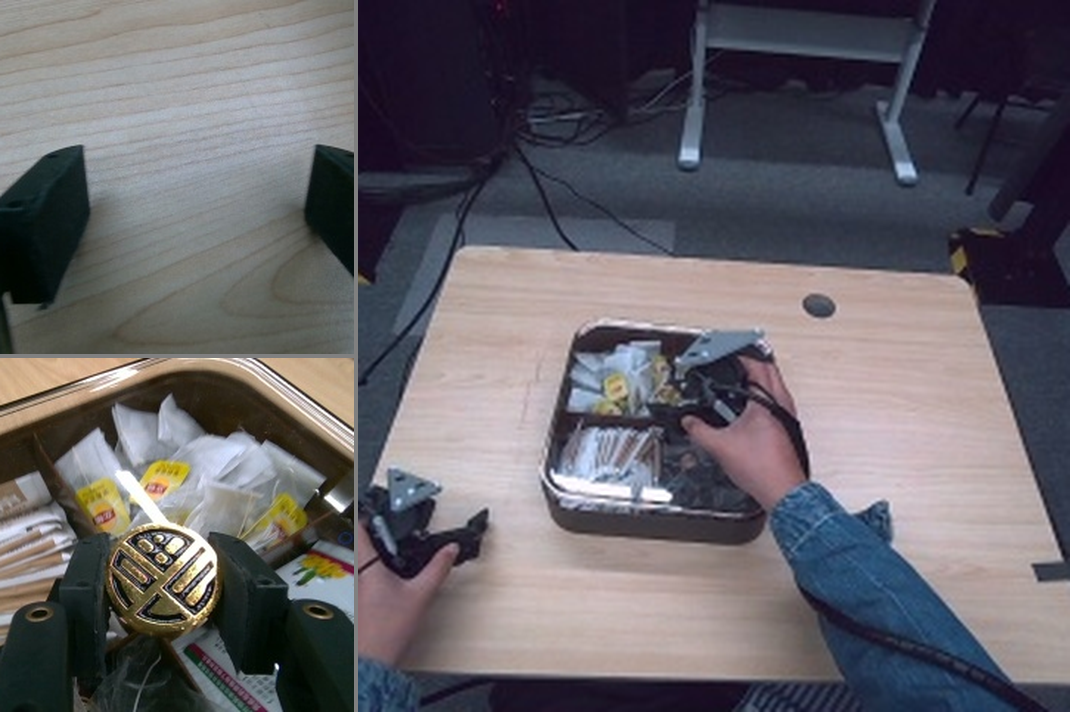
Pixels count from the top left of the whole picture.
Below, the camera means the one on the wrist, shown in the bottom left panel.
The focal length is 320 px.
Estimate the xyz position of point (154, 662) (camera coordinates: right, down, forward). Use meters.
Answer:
(-0.009, 0.047, 0.119)

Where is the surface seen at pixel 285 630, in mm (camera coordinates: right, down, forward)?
(23, 21, 74)

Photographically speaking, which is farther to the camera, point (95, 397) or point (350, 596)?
point (95, 397)

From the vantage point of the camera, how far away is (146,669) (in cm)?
11.6

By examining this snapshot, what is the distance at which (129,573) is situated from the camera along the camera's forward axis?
0.293 feet

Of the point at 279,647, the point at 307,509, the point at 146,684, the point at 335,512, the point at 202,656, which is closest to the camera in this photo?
the point at 279,647

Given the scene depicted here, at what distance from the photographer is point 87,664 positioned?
0.071 metres

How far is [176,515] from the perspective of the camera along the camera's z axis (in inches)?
6.16

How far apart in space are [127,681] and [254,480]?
12.1 centimetres

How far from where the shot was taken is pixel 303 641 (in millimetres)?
65

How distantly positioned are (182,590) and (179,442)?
133 mm

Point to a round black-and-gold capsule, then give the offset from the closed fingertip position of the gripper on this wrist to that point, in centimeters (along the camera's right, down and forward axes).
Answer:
(163, 579), offset (0.4, 0.6, -2.4)

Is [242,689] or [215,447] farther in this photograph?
[215,447]

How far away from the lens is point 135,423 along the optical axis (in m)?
0.195

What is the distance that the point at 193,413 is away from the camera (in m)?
0.223

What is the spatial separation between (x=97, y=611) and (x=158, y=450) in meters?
0.138

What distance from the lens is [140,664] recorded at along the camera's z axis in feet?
0.383
